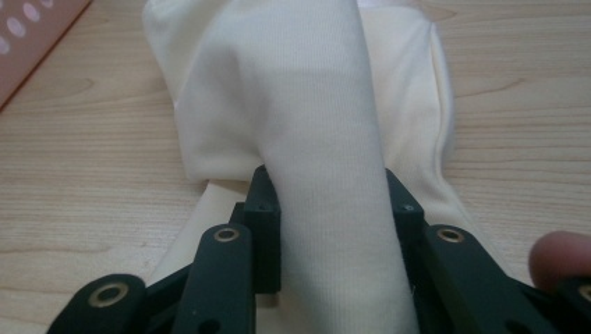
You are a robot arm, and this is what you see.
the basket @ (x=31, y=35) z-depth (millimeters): 175
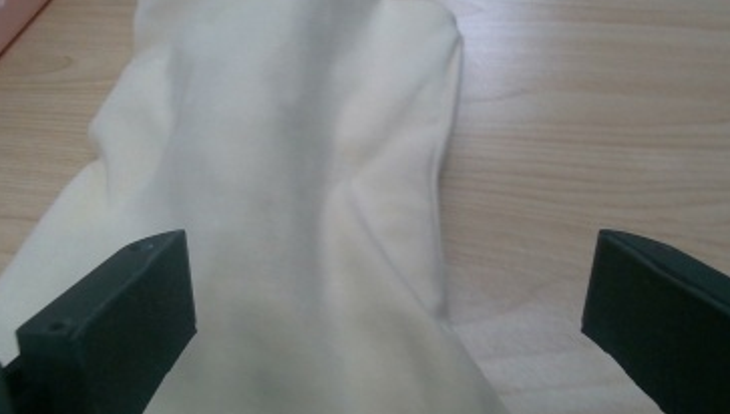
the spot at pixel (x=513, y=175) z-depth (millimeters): 182
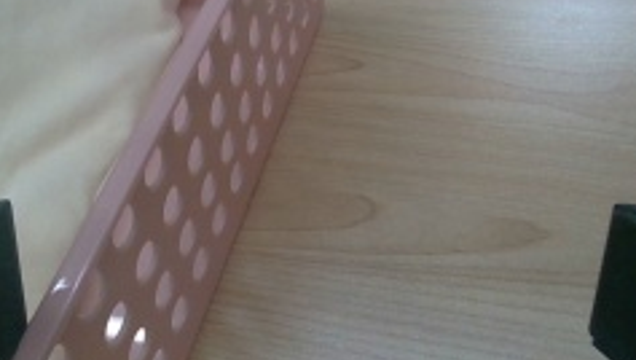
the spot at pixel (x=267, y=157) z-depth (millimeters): 205
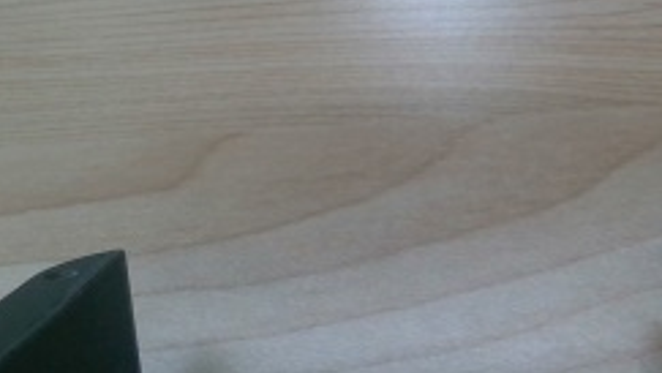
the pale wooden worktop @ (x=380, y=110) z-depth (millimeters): 130
